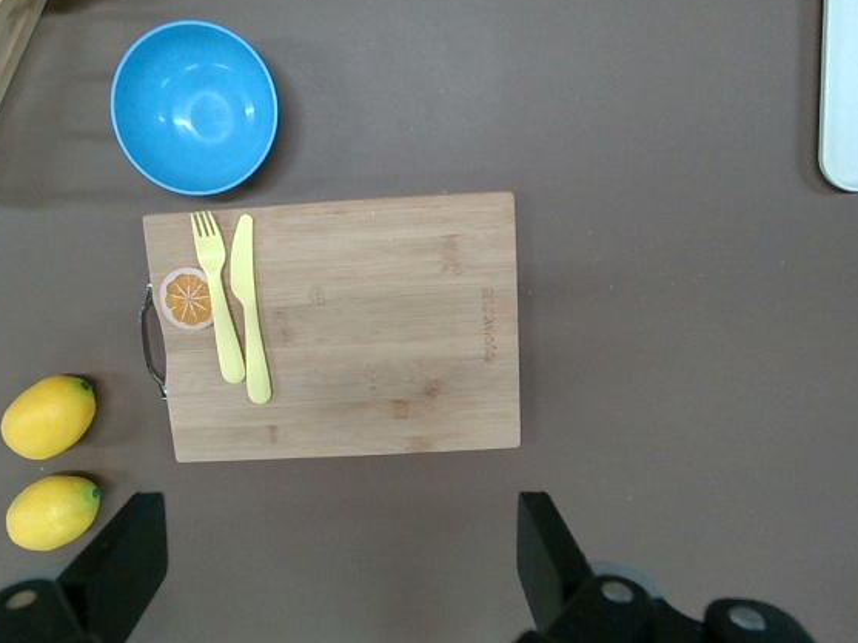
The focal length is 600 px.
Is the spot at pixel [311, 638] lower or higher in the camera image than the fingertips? Lower
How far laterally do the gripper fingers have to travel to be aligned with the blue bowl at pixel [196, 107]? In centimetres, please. Left 14.8 cm
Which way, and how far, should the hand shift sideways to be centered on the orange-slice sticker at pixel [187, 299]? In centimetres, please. Left 16.4 cm
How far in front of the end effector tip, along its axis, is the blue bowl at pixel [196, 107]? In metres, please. 0.361 m
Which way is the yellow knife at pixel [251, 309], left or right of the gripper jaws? Left
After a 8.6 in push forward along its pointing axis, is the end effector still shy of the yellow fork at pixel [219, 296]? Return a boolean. True
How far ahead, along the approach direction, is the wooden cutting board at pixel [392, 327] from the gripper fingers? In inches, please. 14.7 in
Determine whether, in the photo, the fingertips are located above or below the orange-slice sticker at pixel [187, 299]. Below
